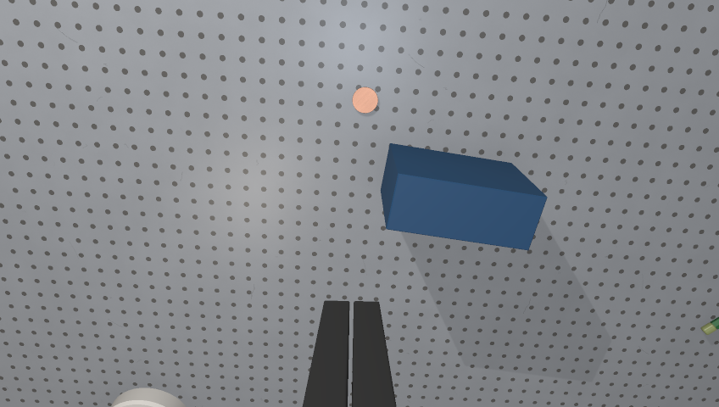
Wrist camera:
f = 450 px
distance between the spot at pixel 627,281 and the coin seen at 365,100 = 31.6 cm.
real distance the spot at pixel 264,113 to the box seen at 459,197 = 17.7 cm.
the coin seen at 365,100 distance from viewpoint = 37.4 cm.
